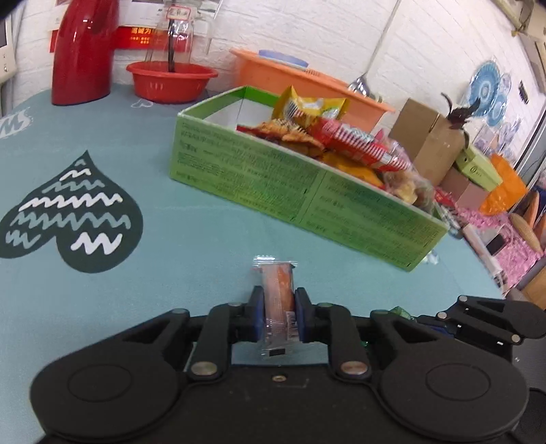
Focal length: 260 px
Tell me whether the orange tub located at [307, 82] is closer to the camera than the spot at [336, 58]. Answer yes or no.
Yes

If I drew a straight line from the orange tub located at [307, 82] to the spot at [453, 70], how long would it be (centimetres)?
77.1 cm

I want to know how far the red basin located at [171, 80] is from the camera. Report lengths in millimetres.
338 mm

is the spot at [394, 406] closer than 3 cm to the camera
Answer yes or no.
No

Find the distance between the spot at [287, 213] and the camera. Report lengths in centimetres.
23.3 cm

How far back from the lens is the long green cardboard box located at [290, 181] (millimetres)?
210 mm

